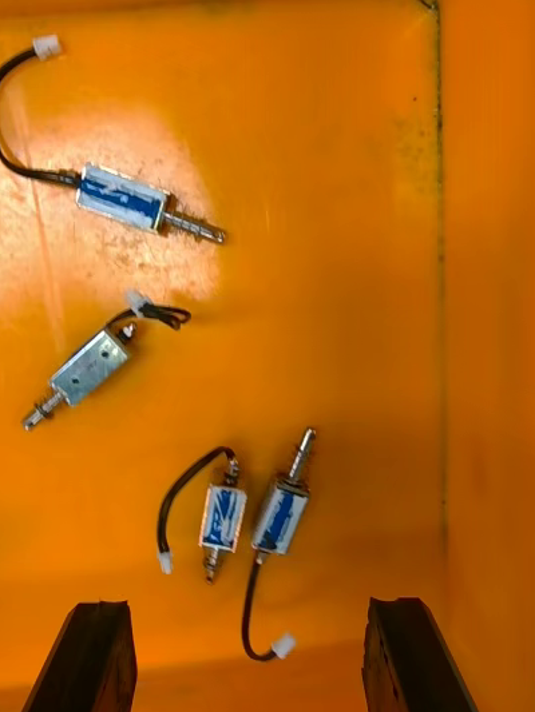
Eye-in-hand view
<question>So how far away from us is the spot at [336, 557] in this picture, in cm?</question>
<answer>23.2</answer>
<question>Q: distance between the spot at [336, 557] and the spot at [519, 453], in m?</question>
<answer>0.098</answer>
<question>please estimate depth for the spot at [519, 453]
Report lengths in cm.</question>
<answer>17.2</answer>
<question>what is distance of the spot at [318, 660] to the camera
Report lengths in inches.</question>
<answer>9.3</answer>
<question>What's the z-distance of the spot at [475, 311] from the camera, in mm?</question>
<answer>193</answer>
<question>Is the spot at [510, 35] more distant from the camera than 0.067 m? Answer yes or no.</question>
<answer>yes</answer>
